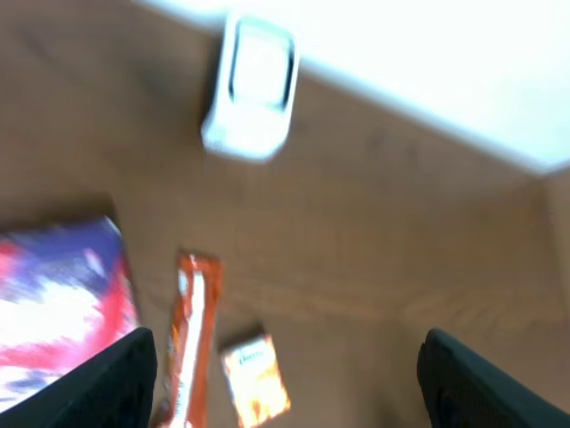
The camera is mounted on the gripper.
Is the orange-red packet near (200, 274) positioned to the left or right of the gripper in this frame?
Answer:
left
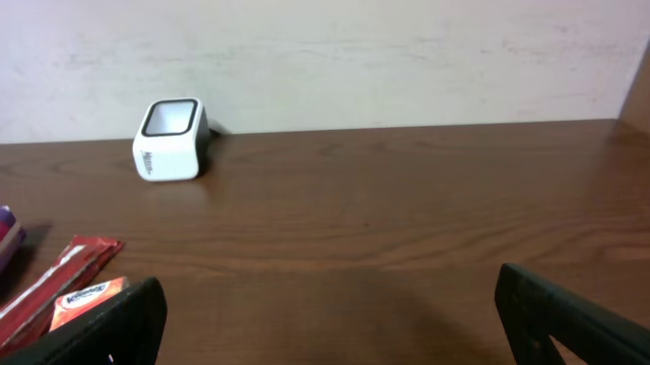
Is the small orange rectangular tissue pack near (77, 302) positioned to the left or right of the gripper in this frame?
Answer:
left
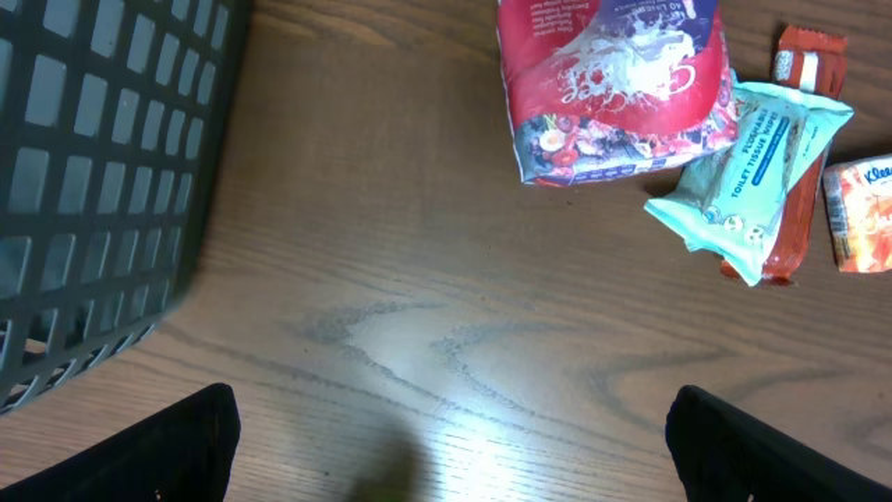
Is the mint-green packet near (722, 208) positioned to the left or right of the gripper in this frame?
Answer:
right
